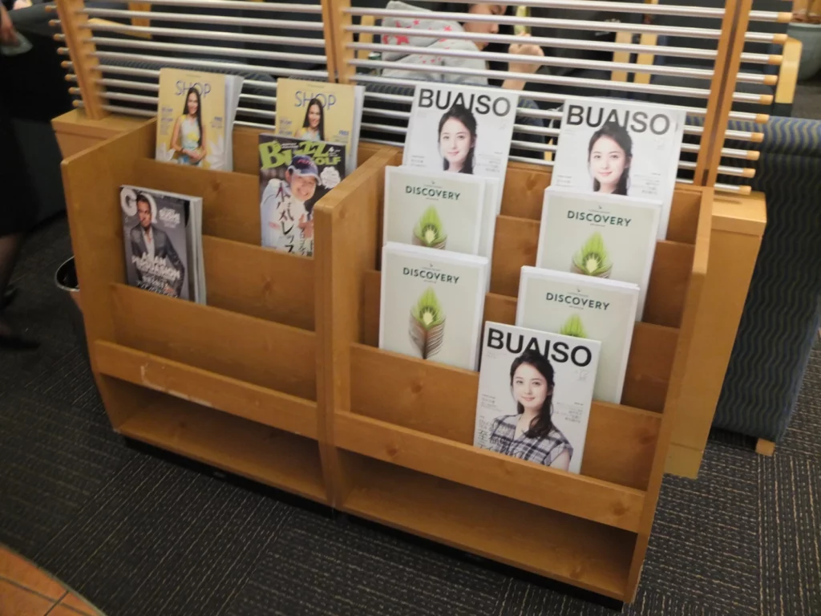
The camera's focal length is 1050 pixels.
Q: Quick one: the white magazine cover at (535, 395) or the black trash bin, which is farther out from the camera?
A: The black trash bin is farther.
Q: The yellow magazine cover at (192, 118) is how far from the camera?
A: 2.52 m, roughly.
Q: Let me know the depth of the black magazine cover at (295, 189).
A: Its depth is about 2.42 m.
